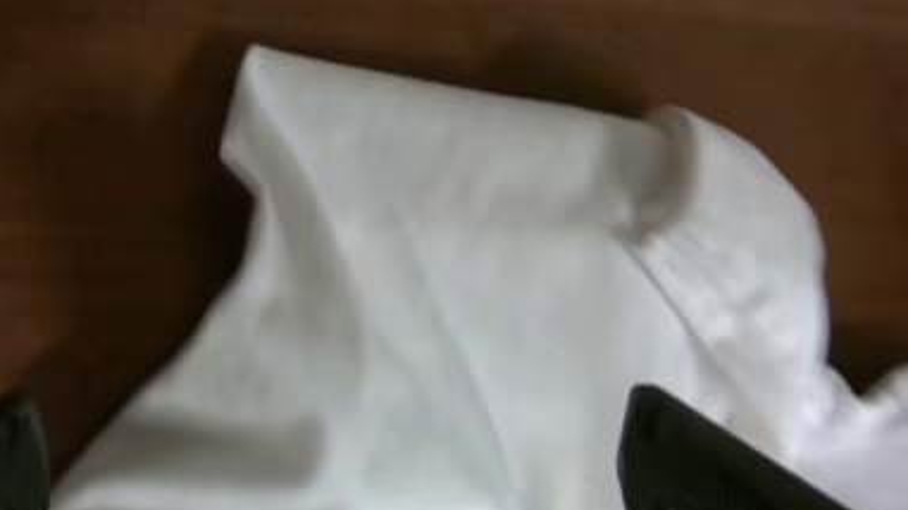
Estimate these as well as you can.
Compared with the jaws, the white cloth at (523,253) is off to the right.
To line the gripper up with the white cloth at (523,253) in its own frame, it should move 40 mm to the right and 21 mm down.
